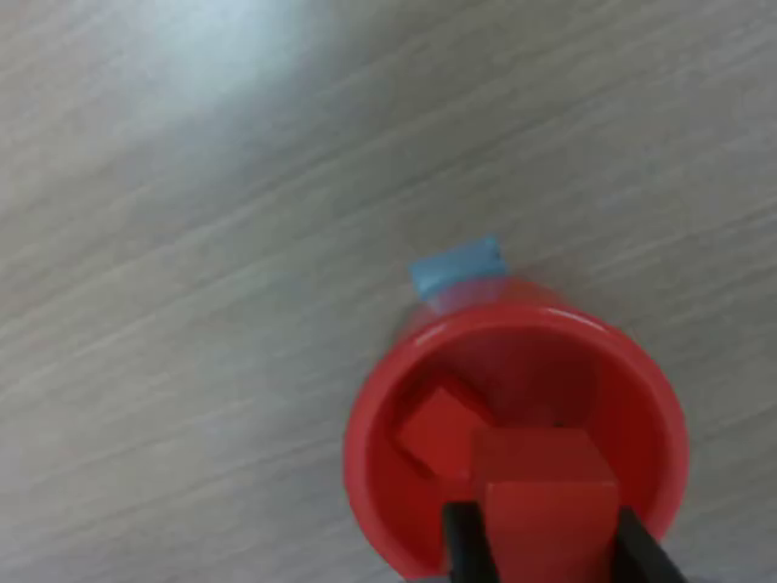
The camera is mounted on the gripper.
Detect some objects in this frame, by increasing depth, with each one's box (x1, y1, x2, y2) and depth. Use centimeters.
- red cup: [344, 277, 688, 578], 26.9 cm
- blue block: [410, 237, 507, 300], 27.1 cm

